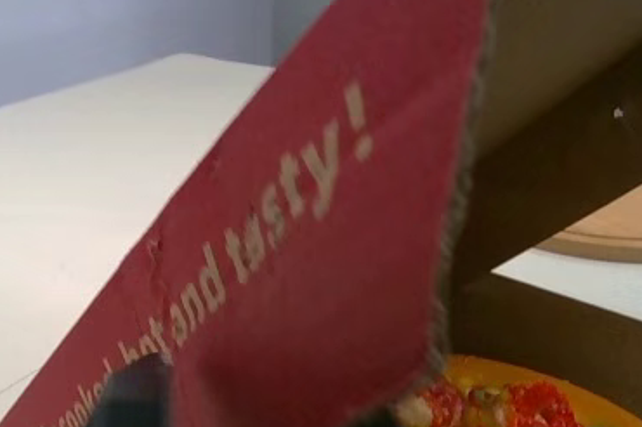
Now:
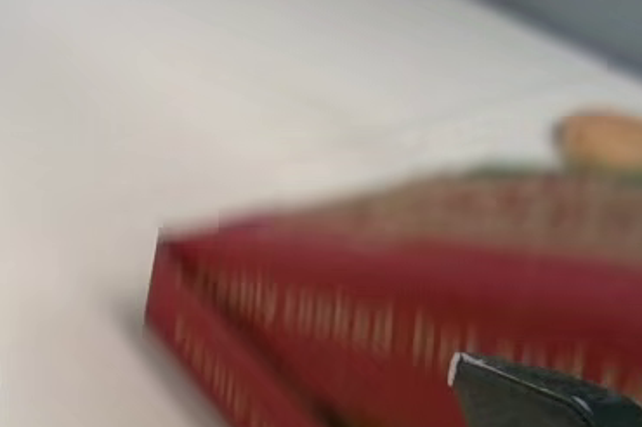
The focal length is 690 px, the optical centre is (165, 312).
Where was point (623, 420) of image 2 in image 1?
on the gripper
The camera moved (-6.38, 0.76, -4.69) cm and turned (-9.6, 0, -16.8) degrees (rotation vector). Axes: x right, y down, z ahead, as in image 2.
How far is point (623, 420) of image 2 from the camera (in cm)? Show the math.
Match in image 1: it moves with the camera, so can't triangulate
Depth by eye: about 7.1 cm
